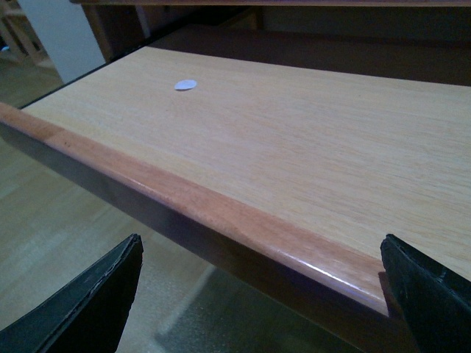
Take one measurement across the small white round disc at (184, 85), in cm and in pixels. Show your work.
Real span ≈ 2.5 cm
Edge pixels: (174, 85), (196, 85)
Apparent span = 196 - 174 = 22 px
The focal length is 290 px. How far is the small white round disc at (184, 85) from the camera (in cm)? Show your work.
Depth = focal length · real span / apparent span = 290 · 2.5 / 22 = 33.0 cm
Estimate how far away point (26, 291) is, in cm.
97.6
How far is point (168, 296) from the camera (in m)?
0.89
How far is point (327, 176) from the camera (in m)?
0.19
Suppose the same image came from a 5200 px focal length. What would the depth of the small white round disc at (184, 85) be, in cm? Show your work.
Depth = focal length · real span / apparent span = 5200 · 2.5 / 22 = 590.9 cm
